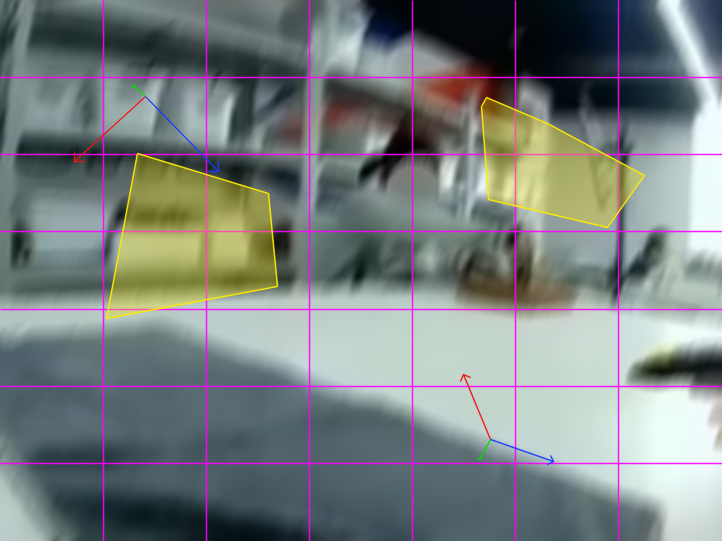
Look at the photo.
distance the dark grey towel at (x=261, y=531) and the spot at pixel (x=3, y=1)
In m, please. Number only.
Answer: 2.89
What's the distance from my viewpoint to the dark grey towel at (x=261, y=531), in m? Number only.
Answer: 0.25
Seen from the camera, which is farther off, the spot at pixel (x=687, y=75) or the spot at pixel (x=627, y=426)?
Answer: spot at pixel (x=687, y=75)
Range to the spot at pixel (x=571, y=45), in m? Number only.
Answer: 4.37
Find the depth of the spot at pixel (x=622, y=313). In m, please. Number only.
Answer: 1.61
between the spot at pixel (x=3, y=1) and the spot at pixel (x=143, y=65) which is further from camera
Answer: spot at pixel (x=143, y=65)
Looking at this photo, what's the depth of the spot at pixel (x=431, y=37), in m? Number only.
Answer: 4.39
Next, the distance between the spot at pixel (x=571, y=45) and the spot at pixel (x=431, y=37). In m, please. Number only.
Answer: 1.28
